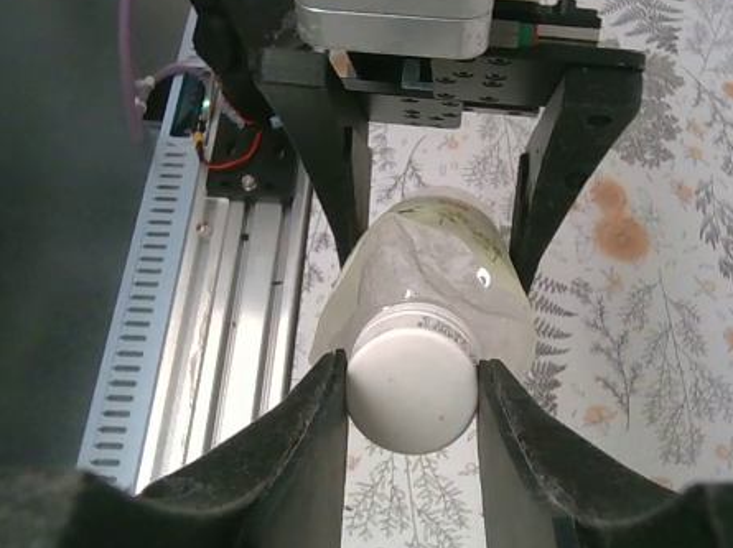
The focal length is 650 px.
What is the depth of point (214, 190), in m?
0.517
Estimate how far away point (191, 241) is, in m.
0.505
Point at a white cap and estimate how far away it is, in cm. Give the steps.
Pixel: (410, 379)
Edges: (411, 328), (411, 455)
Span in the image = 455 - 328 = 127 px
Physical span: about 2.8 cm
Depth = focal length * physical span / span in the image = 650 * 2.8 / 127 = 14.3 cm
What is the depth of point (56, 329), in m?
0.466
